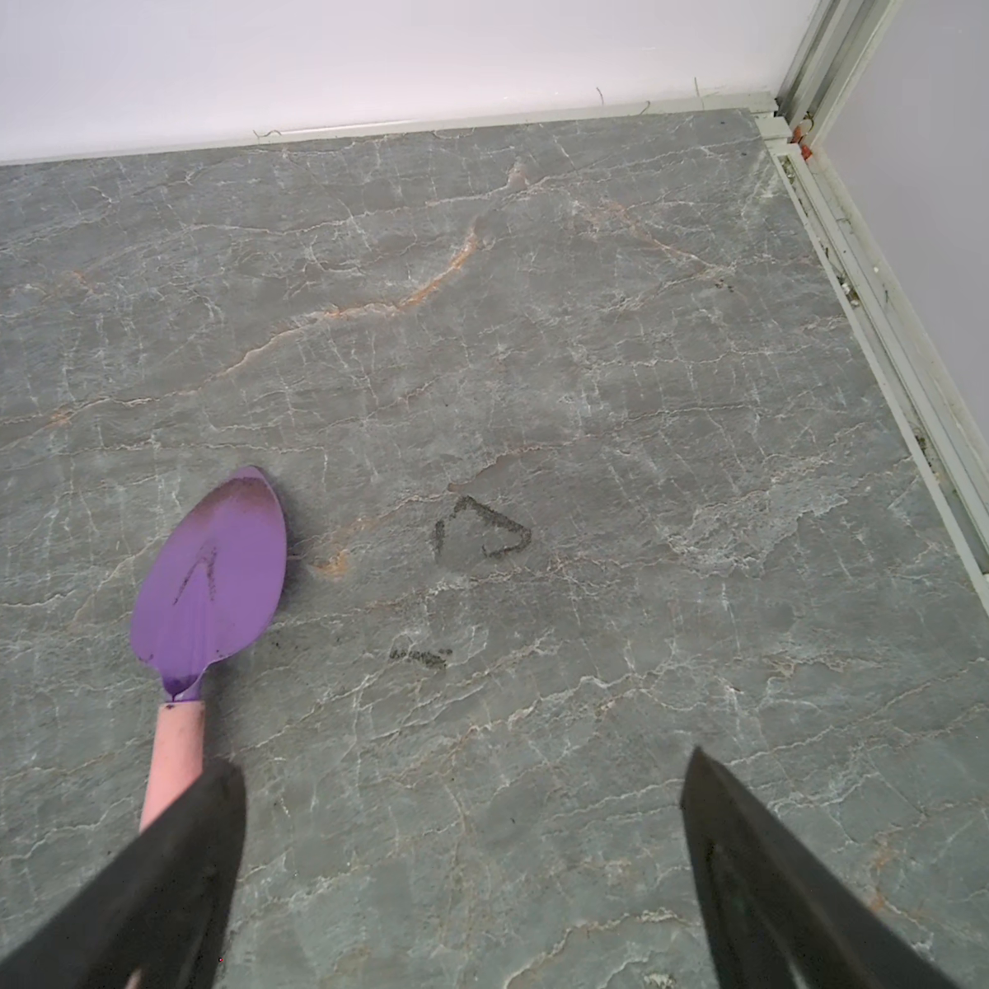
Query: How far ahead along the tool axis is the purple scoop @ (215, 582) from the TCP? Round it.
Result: 5 in
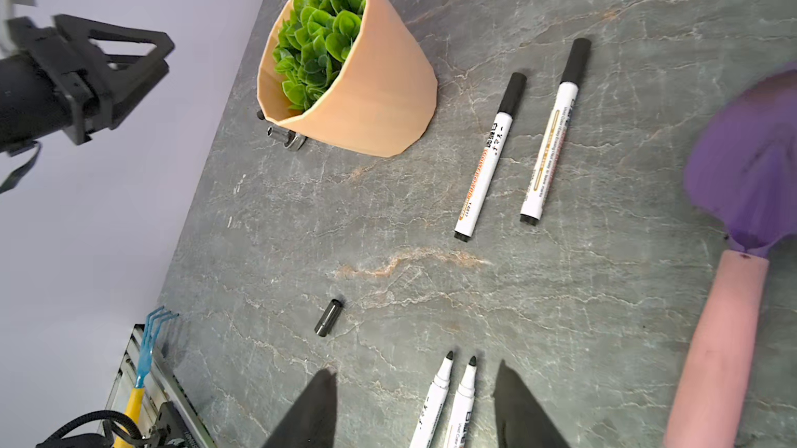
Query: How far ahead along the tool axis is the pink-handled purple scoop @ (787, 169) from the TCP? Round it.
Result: 4 in
